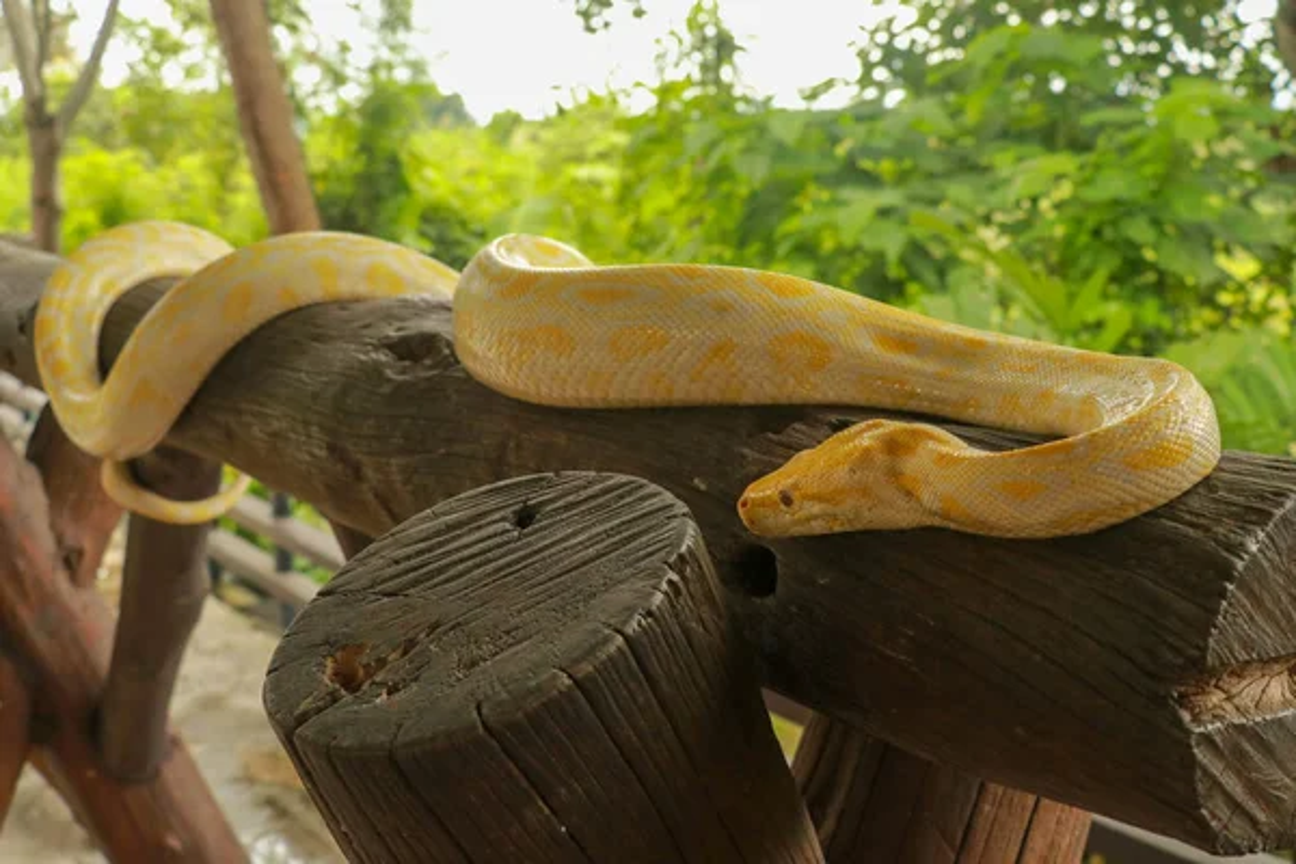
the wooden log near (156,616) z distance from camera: 4.8 feet
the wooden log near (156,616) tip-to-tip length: 0.9 feet
